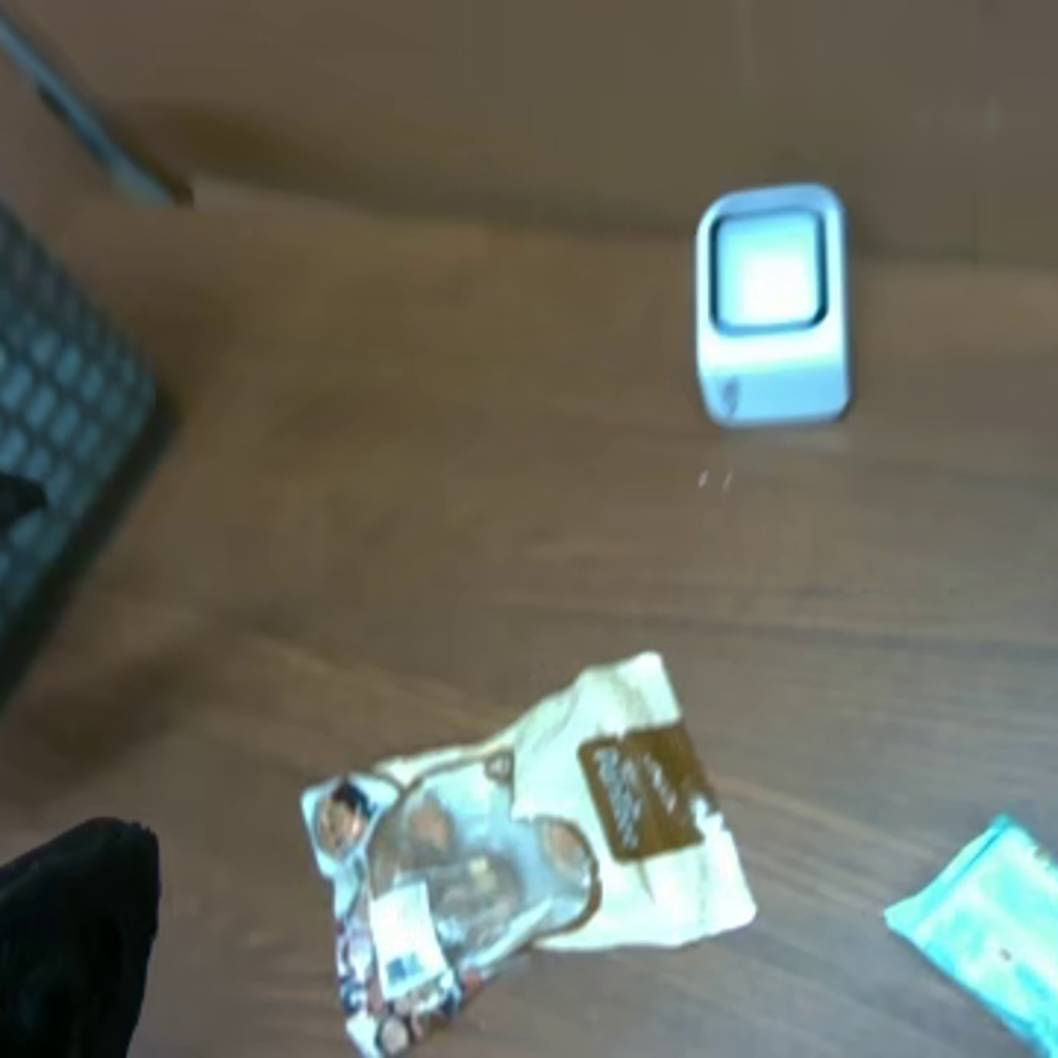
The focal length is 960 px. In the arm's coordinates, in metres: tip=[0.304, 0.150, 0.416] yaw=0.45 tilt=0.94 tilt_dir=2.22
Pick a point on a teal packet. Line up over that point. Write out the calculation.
Teal packet: pixel (983, 921)
Where the gripper would land: (845, 993)
Offset right in the picture ≈ 0.066 m
Offset up in the picture ≈ 0.029 m
Picture right, in the arm's axes = (cos(yaw), sin(yaw)) = (cos(0.45), sin(0.45)) = (0.900, 0.435)
Picture up, in the arm's axes = (-sin(yaw), cos(yaw)) = (-0.435, 0.900)
Move = offset right × picture right + offset up × picture up = 0.066 × (0.900, 0.435) + 0.029 × (-0.435, 0.900) = (0.047, 0.055) m
Goal = tip + move = (0.304, 0.150) + (0.047, 0.055) = (0.351, 0.205) m
Length of the move = √(0.047² + 0.055²) = 0.072 m
Lined up before the move (within 0.02 m)? 0.072 ≥ 0.02, so no
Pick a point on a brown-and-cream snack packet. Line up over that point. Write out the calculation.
Brown-and-cream snack packet: pixel (539, 839)
Where the gripper would land: (845, 993)
Offset right in the picture ≈ -0.154 m
Offset up in the picture ≈ 0.074 m
Picture right, in the arm's axes = (cos(yaw), sin(yaw)) = (cos(0.45), sin(0.45)) = (0.900, 0.435)
Picture up, in the arm's axes = (-sin(yaw), cos(yaw)) = (-0.435, 0.900)
Move = offset right × picture right + offset up × picture up = -0.154 × (0.900, 0.435) + 0.074 × (-0.435, 0.900) = (-0.171, 0.000) m
Goal = tip + move = (0.304, 0.150) + (-0.171, 0.000) = (0.133, 0.150) m
Length of the move = √((-0.171)² + 0.000²) = 0.171 m
Lined up before the move (within 0.02 m)? 0.171 ≥ 0.02, so no
